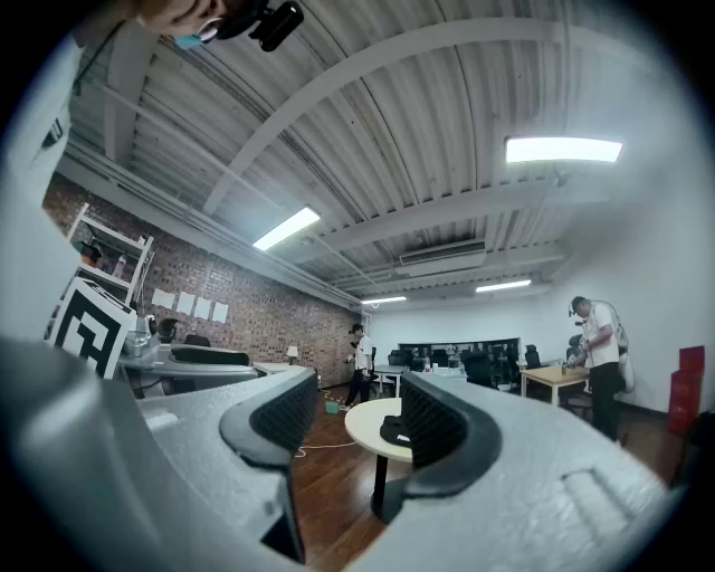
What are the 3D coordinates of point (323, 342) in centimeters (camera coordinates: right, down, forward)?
(-93.7, 144.0, 410.8)

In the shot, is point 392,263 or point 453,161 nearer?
point 453,161

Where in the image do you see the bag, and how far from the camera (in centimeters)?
[394, 430], 70.1 centimeters

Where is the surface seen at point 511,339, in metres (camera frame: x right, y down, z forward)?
(4.033, 1.422, 3.491)

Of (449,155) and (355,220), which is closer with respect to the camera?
(449,155)

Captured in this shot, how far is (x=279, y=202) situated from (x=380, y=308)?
418.0cm

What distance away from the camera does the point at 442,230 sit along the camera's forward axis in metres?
2.468

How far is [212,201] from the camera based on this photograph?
155.4 cm

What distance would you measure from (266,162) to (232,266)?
5.846 feet

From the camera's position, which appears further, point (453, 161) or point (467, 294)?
point (467, 294)

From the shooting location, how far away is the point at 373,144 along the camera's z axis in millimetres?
1342

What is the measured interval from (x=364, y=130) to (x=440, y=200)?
1217mm

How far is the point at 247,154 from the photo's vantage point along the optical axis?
1162 millimetres

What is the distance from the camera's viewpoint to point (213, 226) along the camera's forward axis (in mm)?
1817

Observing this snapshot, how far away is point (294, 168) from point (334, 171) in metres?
0.461

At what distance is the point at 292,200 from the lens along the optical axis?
2.045m

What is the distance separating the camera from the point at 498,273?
3559 mm

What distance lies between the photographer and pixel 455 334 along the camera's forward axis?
169.89 inches
